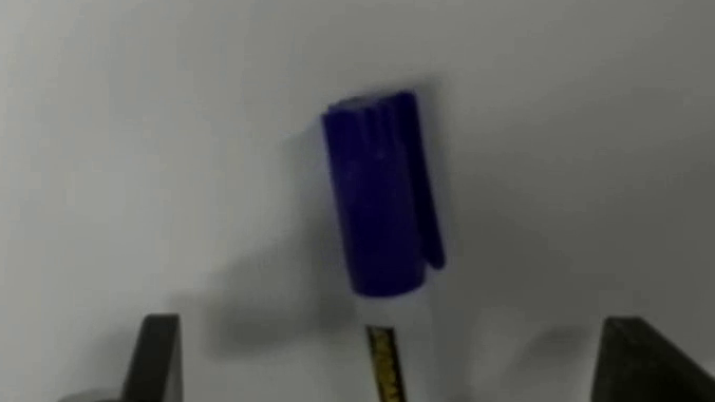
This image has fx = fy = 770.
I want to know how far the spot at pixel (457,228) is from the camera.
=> Approx. 0.168 metres
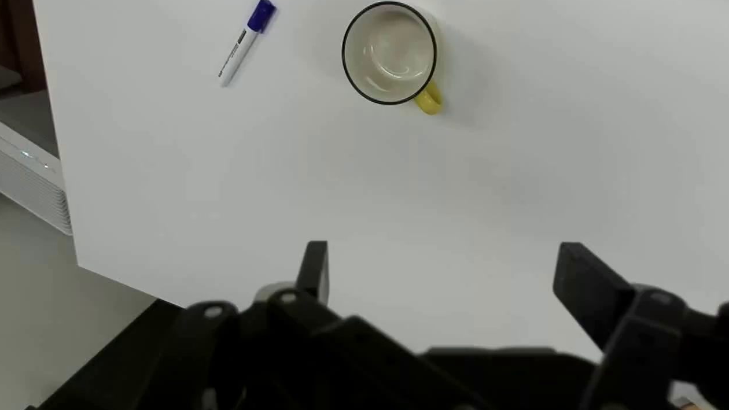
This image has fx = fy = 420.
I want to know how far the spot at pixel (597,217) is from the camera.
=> Approx. 0.521 metres
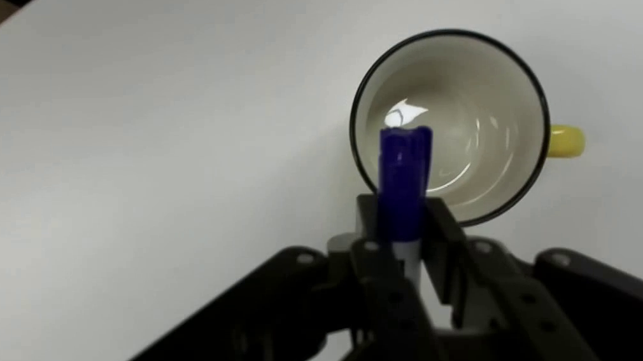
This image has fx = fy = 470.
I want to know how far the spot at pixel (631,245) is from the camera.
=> Approx. 0.310 metres
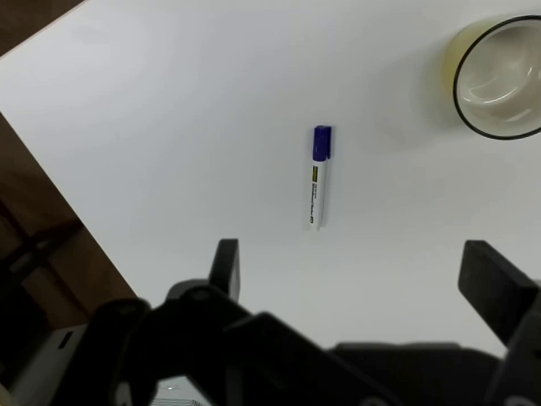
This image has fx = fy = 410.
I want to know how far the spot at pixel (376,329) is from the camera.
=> Approx. 0.585 metres
